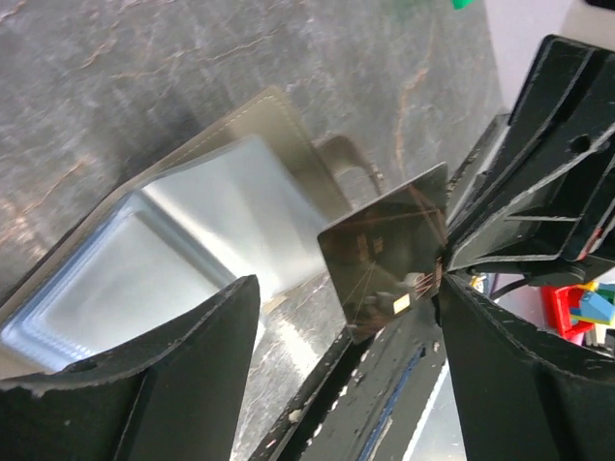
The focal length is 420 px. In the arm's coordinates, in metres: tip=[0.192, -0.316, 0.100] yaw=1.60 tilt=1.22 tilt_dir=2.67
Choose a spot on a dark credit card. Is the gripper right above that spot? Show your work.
Dark credit card: pixel (383, 244)
Spot straight below the gripper: (198, 282)
Gap right in the picture ≈ 0.016 m
Gap up in the picture ≈ 0.016 m
Picture right, in the arm's axes = (cos(yaw), sin(yaw)) = (cos(1.60), sin(1.60)) = (-0.029, 1.000)
Picture up, in the arm's axes = (-sin(yaw), cos(yaw)) = (-1.000, -0.029)
Move = gap right × picture right + gap up × picture up = 0.016 × (-0.029, 1.000) + 0.016 × (-1.000, -0.029) = (-0.016, 0.016) m
Goal = tip + move = (0.192, -0.316) + (-0.016, 0.016) = (0.176, -0.300) m
Distance to move = √((-0.016)² + 0.016²) = 0.023 m
Lined up (within 0.02 m)? 0.023 ≥ 0.02, so no
